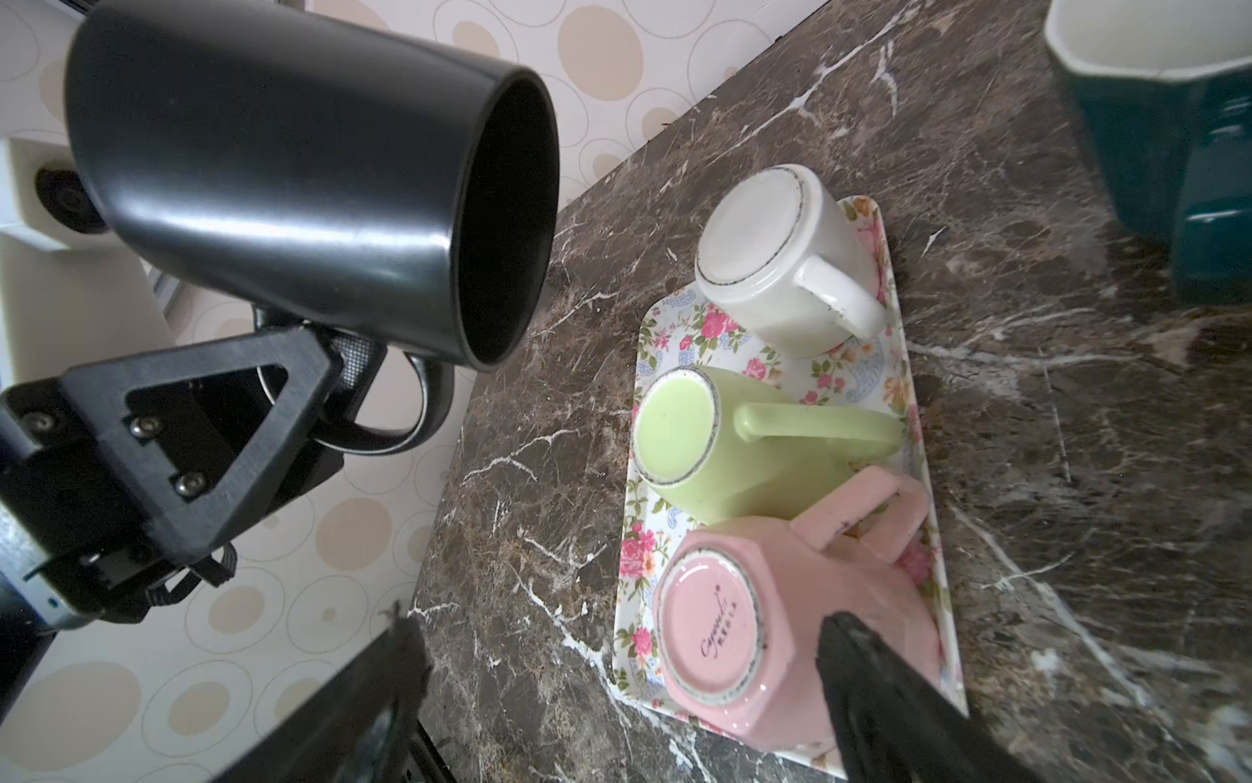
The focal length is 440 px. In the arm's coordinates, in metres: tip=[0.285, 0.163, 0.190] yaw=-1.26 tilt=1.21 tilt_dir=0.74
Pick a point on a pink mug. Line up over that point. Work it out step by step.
Pink mug: pixel (758, 575)
Going straight down, the gripper lands at: (789, 651)
Offset right in the picture ≈ -0.007 m
Offset up in the picture ≈ 0.021 m
Picture right, in the arm's axes = (cos(yaw), sin(yaw)) = (cos(-1.26), sin(-1.26)) = (0.306, -0.952)
Picture up, in the arm's axes = (-sin(yaw), cos(yaw)) = (0.952, 0.306)
Move = offset right × picture right + offset up × picture up = -0.007 × (0.306, -0.952) + 0.021 × (0.952, 0.306) = (0.018, 0.013) m
New position = tip + move = (0.285, 0.163) + (0.018, 0.013) = (0.303, 0.176) m
Distance to move = √(0.018² + 0.013²) = 0.022 m
Already lined up (within 0.02 m)? 0.022 ≥ 0.02, so no
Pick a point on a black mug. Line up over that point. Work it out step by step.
Black mug: pixel (319, 164)
Going straight down, the gripper lands at: (789, 651)
Offset right in the picture ≈ -0.010 m
Offset up in the picture ≈ 0.083 m
Picture right, in the arm's axes = (cos(yaw), sin(yaw)) = (cos(-1.26), sin(-1.26)) = (0.306, -0.952)
Picture up, in the arm's axes = (-sin(yaw), cos(yaw)) = (0.952, 0.306)
Move = offset right × picture right + offset up × picture up = -0.010 × (0.306, -0.952) + 0.083 × (0.952, 0.306) = (0.076, 0.035) m
New position = tip + move = (0.285, 0.163) + (0.076, 0.035) = (0.361, 0.198) m
Distance to move = √(0.076² + 0.035²) = 0.084 m
Already lined up (within 0.02 m)? 0.084 ≥ 0.02, so no
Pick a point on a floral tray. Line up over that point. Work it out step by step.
Floral tray: pixel (688, 333)
Going straight down, the gripper lands at: (789, 651)
Offset right in the picture ≈ -0.107 m
Offset up in the picture ≈ 0.232 m
Picture right, in the arm's axes = (cos(yaw), sin(yaw)) = (cos(-1.26), sin(-1.26)) = (0.306, -0.952)
Picture up, in the arm's axes = (-sin(yaw), cos(yaw)) = (0.952, 0.306)
Move = offset right × picture right + offset up × picture up = -0.107 × (0.306, -0.952) + 0.232 × (0.952, 0.306) = (0.188, 0.173) m
New position = tip + move = (0.285, 0.163) + (0.188, 0.173) = (0.473, 0.336) m
Distance to move = √(0.188² + 0.173²) = 0.255 m
Already lined up (within 0.02 m)? 0.255 ≥ 0.02, so no
